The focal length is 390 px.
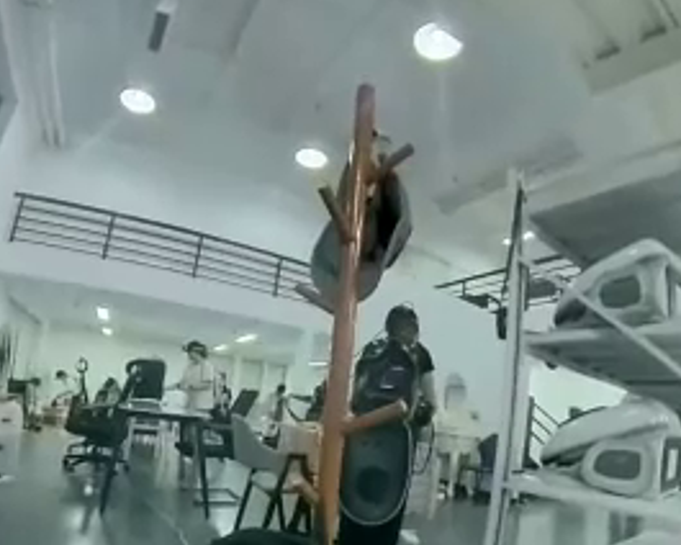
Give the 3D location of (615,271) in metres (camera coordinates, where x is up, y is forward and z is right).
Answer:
(0.043, 0.930, 0.719)

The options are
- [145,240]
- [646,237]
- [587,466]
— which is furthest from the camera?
[145,240]

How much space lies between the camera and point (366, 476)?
1.453m

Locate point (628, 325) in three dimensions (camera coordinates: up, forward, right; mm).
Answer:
(-90, 863, 730)

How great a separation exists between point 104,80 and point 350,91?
3.419 m

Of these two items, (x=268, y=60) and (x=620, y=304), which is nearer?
(x=620, y=304)

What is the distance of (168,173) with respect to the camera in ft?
21.272

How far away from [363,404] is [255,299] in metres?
5.443

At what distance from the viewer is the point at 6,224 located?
15.818 feet

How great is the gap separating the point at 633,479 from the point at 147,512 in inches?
113.02

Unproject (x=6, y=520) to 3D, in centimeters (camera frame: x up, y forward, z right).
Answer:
(-135.7, 158.7, -210.8)

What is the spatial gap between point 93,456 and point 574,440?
4.161 m

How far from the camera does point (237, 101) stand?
5.871 meters

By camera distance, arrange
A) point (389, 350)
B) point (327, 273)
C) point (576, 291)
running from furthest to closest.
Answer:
point (389, 350) → point (576, 291) → point (327, 273)

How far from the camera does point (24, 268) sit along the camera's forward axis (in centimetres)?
491.2

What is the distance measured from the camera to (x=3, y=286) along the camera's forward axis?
4736mm

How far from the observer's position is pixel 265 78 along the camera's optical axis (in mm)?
5480

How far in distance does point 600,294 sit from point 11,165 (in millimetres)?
6666

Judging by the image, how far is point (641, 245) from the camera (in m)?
0.918

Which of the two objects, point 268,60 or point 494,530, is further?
point 268,60

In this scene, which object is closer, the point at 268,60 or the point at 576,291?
the point at 576,291

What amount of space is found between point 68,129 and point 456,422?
7.431 meters

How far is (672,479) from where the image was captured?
74.7 cm
